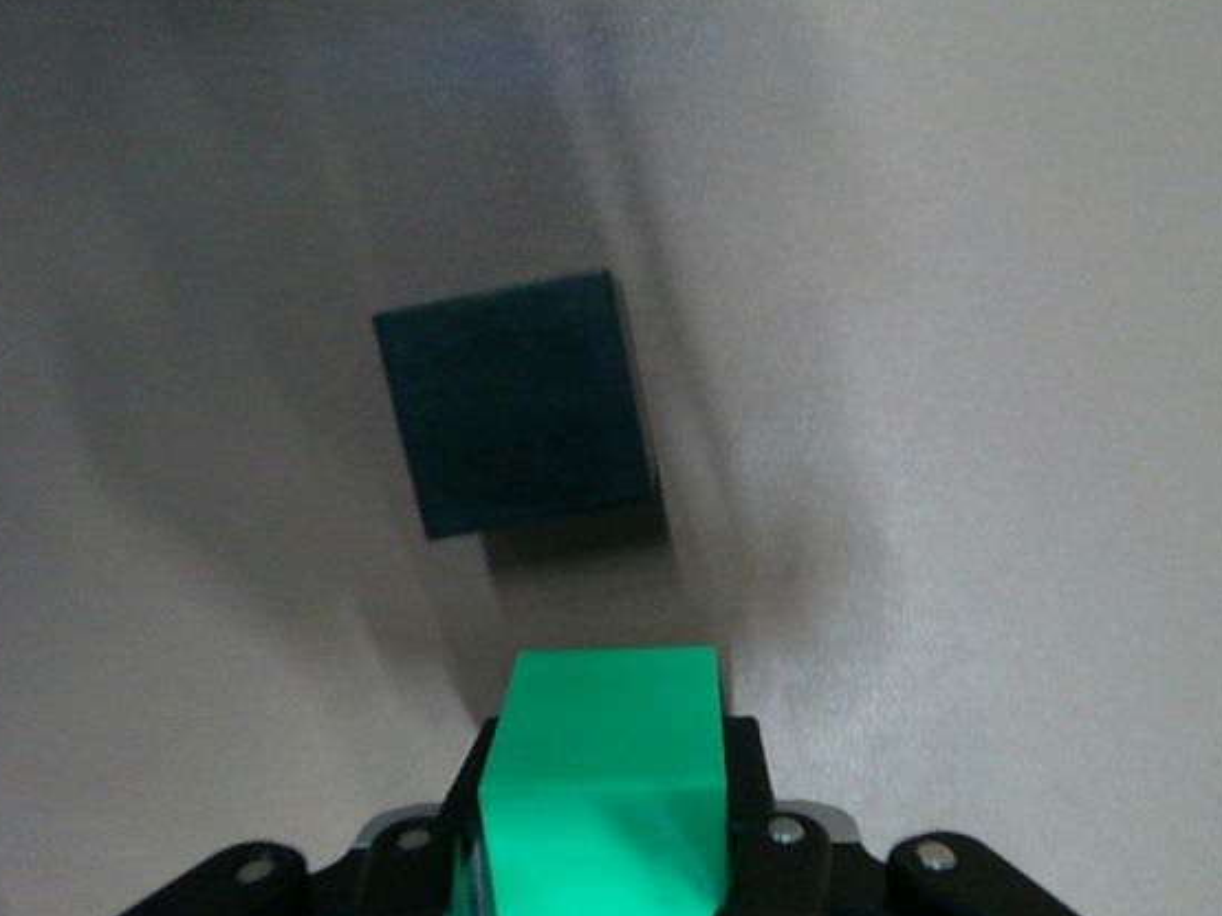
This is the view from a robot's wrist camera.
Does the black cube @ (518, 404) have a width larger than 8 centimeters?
Nope.

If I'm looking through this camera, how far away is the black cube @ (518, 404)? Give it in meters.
0.114 meters.

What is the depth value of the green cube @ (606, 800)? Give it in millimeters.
120 millimeters.

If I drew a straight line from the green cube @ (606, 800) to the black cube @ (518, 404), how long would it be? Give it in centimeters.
5.7 centimeters.

